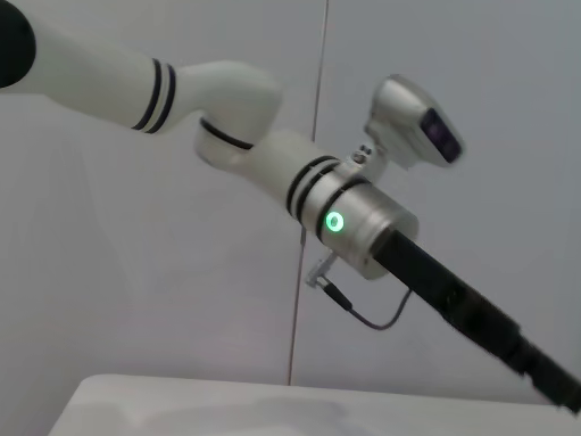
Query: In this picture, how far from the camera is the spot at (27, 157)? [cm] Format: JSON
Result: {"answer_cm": 69.6}
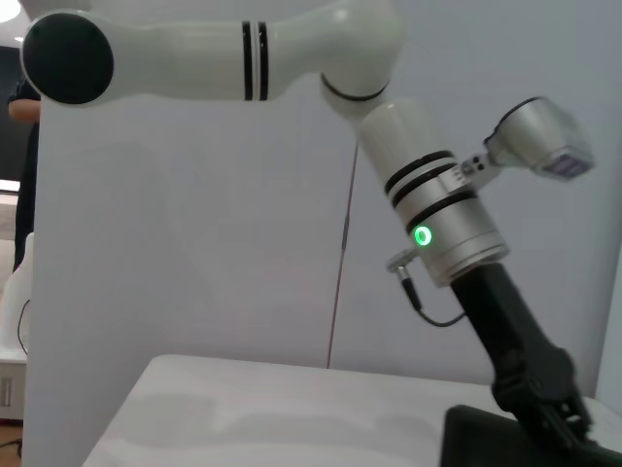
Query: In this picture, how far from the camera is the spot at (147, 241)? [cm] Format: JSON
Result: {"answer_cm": 71.4}
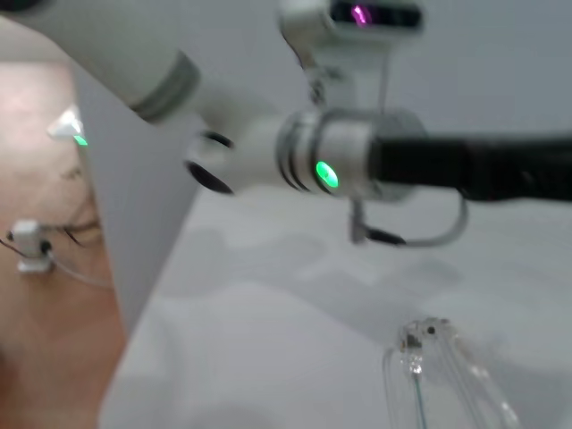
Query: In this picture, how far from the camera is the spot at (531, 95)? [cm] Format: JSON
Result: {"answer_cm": 62.7}
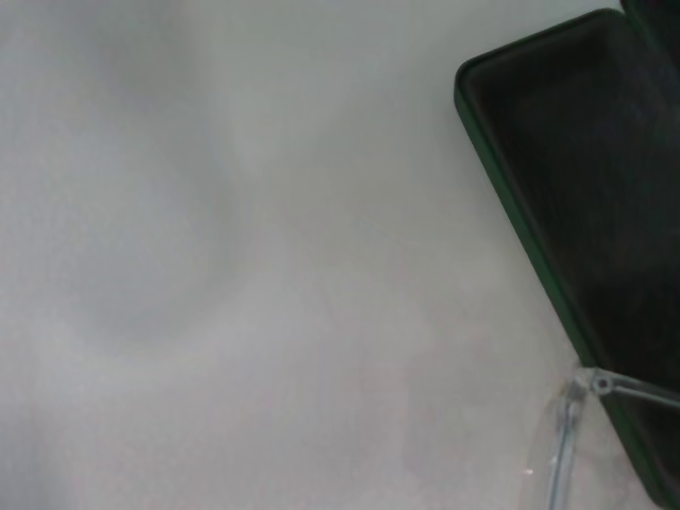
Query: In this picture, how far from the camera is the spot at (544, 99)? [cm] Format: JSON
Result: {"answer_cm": 22.3}
